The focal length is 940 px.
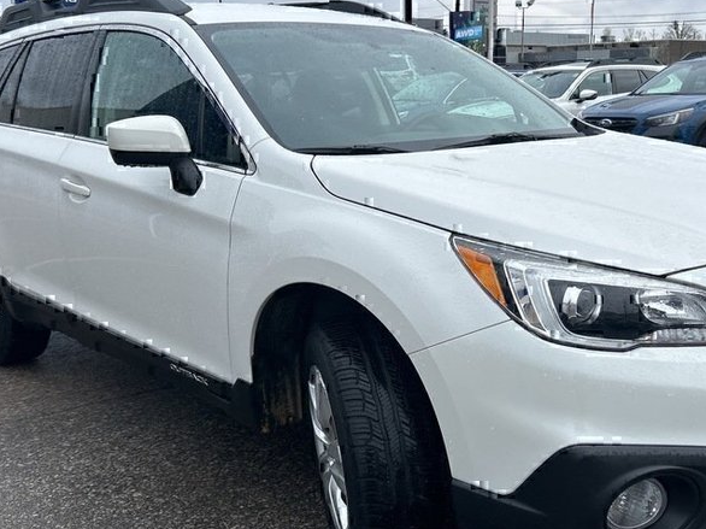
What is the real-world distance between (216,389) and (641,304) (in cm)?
162

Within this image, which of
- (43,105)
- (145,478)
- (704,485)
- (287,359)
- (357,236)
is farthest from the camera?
(43,105)

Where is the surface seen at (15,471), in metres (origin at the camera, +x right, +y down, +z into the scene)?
(-1.35, 0.84, 3.88)

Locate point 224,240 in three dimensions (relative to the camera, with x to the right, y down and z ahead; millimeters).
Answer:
(-410, -76, 3086)

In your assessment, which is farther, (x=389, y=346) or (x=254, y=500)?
(x=254, y=500)

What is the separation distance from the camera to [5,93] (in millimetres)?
4853

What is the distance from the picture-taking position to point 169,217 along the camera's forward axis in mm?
3351

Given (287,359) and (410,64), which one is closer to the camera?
(287,359)

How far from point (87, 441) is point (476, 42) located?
86.8ft

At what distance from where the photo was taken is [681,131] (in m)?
10.7

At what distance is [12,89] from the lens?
4.79m

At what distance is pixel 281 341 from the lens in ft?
9.97

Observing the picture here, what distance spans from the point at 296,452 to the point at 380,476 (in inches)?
58.6

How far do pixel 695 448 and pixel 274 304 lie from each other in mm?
1350

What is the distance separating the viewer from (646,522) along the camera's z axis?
7.35 ft

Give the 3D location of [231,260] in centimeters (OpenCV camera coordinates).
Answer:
(-38, -1, 305)

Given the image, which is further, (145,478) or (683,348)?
(145,478)

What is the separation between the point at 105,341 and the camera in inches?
154

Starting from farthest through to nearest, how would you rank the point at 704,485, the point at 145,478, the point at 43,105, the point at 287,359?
the point at 43,105 > the point at 145,478 > the point at 287,359 > the point at 704,485

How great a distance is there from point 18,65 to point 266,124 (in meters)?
2.23

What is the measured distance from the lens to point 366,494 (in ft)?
8.35

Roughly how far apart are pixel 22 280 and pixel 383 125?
213 centimetres

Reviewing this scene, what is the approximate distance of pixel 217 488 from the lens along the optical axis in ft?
11.9
